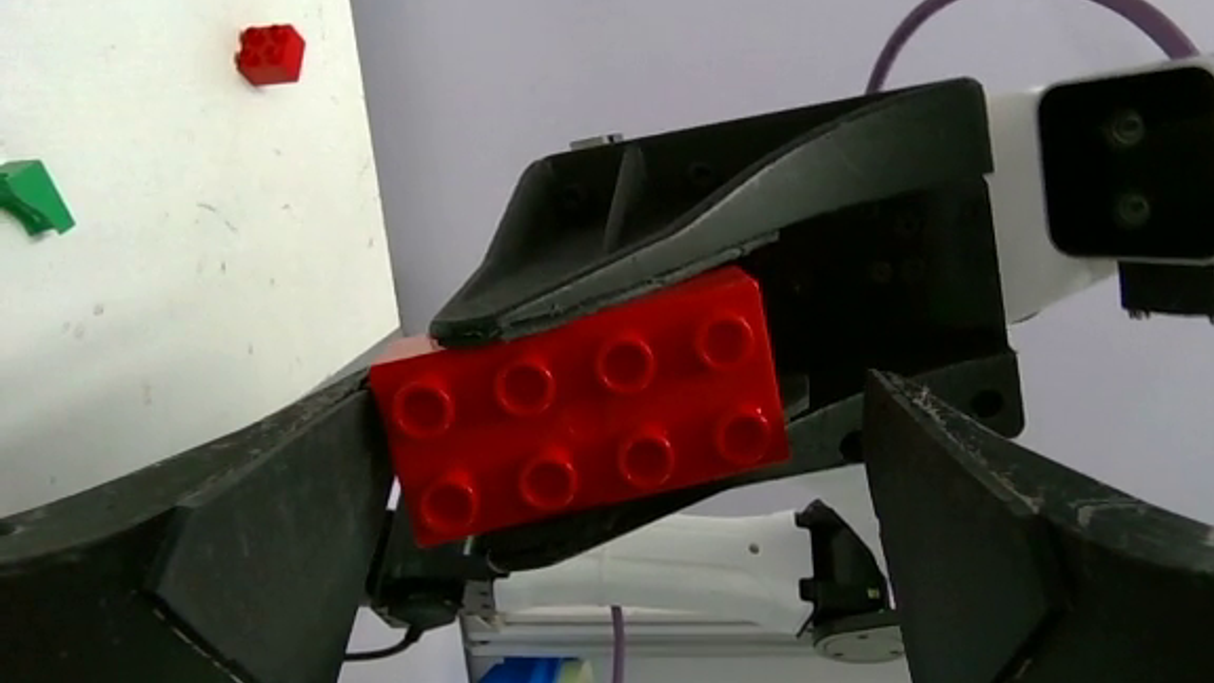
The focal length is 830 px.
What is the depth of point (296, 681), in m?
0.107
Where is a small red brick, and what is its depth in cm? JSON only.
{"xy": [270, 55], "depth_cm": 51.3}
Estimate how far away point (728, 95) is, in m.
0.723
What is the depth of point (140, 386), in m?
0.421
